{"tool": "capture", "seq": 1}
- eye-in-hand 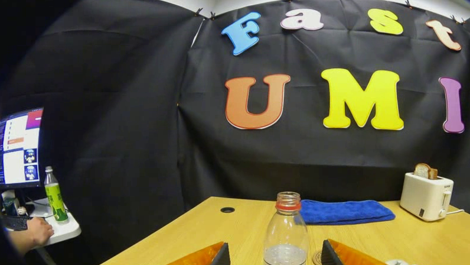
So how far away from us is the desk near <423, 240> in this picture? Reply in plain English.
The camera is 0.205m from the desk near <423, 240>.
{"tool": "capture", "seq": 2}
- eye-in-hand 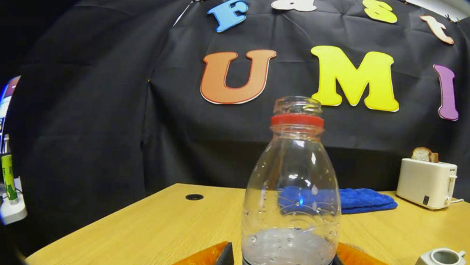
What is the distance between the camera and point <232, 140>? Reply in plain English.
Depth: 0.632m.
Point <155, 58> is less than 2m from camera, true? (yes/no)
Yes
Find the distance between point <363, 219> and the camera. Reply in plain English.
It's about 0.292m away.
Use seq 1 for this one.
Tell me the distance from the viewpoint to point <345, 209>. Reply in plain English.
Point <345, 209> sits about 0.467m away.
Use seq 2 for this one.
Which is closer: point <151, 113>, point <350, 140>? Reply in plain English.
Looks like point <350, 140>.
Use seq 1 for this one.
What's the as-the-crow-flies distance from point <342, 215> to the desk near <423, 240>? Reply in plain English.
I'd say 0.272m.
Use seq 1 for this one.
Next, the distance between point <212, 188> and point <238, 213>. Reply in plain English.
roughly 0.261m
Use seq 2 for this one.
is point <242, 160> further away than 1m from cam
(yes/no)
No
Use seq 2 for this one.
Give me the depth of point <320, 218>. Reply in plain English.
0.079m.
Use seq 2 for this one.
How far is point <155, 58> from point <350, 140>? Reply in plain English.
Straight line: 0.881m.
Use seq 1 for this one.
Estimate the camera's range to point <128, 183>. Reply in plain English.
Roughly 0.645m.
